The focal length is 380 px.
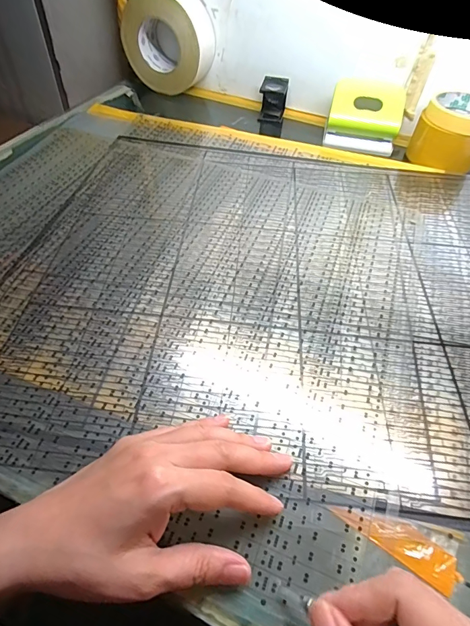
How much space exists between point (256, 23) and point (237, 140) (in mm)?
195

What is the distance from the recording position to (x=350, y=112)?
532 millimetres

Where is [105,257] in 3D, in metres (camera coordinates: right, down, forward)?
(-0.132, -0.057, 0.382)

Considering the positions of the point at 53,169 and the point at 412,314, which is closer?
the point at 412,314

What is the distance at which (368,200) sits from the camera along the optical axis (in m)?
0.470

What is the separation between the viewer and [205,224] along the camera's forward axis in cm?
42.1

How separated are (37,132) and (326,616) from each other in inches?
25.17

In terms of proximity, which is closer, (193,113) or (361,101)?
(361,101)

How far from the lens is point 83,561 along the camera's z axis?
0.622ft

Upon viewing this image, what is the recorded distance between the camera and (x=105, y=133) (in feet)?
1.790

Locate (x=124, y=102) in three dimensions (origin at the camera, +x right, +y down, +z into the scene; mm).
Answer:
(-206, -394, 691)

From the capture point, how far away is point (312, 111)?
633 millimetres

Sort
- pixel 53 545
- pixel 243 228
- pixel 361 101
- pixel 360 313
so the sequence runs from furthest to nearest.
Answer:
pixel 361 101, pixel 243 228, pixel 360 313, pixel 53 545

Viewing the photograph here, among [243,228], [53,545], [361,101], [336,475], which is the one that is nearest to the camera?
[53,545]

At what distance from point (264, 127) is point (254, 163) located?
177 millimetres

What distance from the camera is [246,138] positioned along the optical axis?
21.95 inches

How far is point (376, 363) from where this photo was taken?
31.8 cm

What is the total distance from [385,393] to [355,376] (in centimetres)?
2.4

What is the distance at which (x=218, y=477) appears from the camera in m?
0.220

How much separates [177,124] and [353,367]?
0.471m

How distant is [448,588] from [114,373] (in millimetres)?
253

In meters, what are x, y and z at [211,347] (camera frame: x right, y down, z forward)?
(-0.020, 0.029, 0.317)

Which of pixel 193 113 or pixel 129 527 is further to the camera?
pixel 193 113
